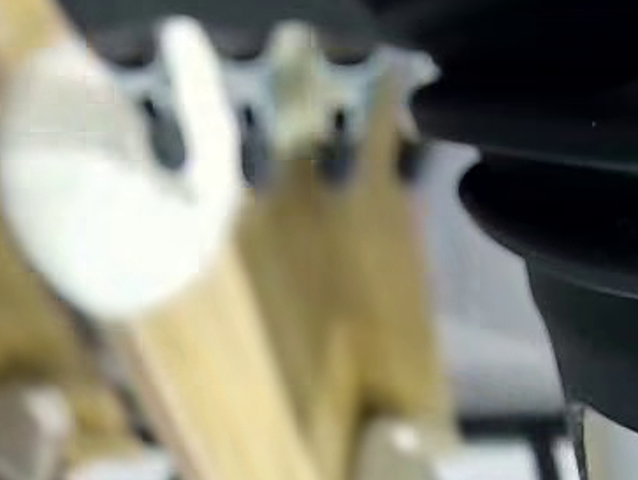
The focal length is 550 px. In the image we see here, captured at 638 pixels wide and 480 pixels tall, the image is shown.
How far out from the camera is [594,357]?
92mm

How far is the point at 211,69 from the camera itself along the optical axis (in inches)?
6.67

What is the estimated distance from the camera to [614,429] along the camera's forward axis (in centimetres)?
9.8

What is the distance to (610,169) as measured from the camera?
0.229 feet

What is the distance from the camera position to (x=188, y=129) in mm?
164

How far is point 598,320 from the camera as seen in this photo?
0.287 feet

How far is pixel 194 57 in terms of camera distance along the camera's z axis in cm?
15.9

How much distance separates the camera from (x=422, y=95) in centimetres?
8.1

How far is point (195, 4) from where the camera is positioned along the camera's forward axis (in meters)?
0.09

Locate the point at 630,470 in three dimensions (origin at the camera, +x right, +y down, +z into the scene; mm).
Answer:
(57, 43, 99)
